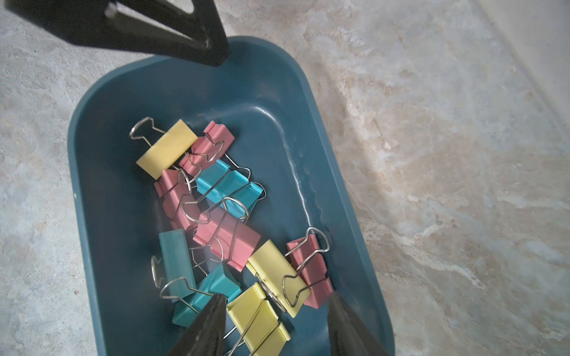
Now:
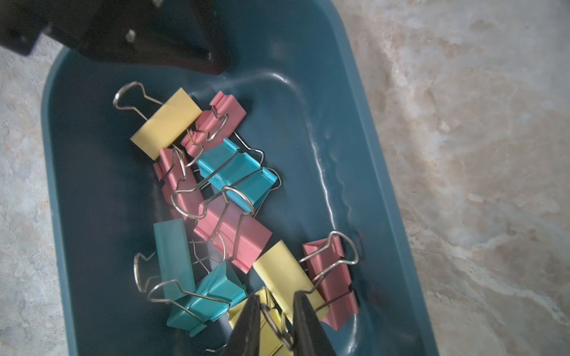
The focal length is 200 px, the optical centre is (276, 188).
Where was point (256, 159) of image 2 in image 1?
[244, 175]
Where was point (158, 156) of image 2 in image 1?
[159, 176]
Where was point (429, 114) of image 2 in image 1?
[376, 137]
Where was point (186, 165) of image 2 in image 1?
[188, 182]
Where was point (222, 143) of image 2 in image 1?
[215, 163]
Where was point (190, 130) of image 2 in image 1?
[187, 153]
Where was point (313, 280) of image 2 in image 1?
[297, 269]
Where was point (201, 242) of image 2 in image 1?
[199, 248]
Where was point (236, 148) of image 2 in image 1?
[227, 167]
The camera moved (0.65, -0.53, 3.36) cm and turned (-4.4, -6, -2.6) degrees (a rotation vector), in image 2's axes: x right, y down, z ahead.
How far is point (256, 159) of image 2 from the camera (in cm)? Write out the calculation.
In image 1: (244, 175)
Lens distortion: small
Without the rotation = (244, 175) rotated by (4.4, 6, 2.6) degrees = (266, 159)
Shift in x = 266 - 256 = 10 px
Pixels from centre = 266 - 276 = -10 px
Depth = (focal length * move right - pixels from centre * move ahead) / shift = (200 * 0.65 - (-10) * 3.36) / 10 = (130 - (-33.6)) / 10 = 163.6 / 10 = 16.4 cm
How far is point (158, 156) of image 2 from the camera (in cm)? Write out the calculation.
In image 1: (159, 176)
Lens distortion: small
Without the rotation = (159, 176) rotated by (4.4, 6, 2.6) degrees = (186, 157)
Shift in x = 186 - 158 = 28 px
Pixels from centre = 186 - 276 = -90 px
Depth = (focal length * move right - pixels from centre * move ahead) / shift = (200 * 0.65 - (-90) * 3.36) / 28 = (130 - (-302.4)) / 28 = 432.4 / 28 = 15.4 cm
